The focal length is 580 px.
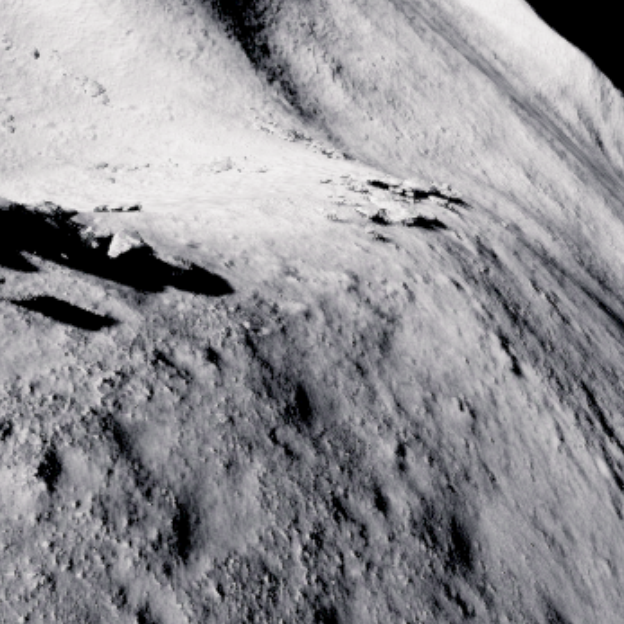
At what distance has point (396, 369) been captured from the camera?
577 inches

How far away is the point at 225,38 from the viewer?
72418 mm

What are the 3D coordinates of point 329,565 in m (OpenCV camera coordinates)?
(0.28, 3.98, 8.58)

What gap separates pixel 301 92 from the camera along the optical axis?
78.1m

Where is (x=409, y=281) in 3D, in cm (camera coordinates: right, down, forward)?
(335, -95, 2024)

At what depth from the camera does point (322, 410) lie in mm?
11540

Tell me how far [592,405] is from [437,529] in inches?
508

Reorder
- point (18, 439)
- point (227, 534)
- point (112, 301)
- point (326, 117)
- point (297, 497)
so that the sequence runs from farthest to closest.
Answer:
point (326, 117) → point (112, 301) → point (297, 497) → point (227, 534) → point (18, 439)

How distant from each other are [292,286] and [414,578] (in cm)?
847

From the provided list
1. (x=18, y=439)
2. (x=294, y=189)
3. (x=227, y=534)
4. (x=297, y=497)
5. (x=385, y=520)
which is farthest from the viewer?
(x=294, y=189)

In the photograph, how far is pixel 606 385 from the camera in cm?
2370

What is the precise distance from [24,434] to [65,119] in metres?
50.5

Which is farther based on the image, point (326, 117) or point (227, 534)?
point (326, 117)

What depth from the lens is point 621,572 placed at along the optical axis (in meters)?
13.5

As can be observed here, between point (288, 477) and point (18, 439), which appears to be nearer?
point (18, 439)

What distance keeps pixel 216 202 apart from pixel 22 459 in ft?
70.6

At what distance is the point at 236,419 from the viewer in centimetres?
987

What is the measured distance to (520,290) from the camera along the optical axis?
1049 inches

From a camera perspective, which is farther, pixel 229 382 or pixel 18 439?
pixel 229 382

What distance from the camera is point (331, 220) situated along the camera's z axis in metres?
25.3

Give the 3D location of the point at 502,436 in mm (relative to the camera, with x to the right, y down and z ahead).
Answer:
(5092, 3368, 15152)

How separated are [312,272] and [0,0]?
60140 mm

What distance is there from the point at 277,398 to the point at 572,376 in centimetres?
1536
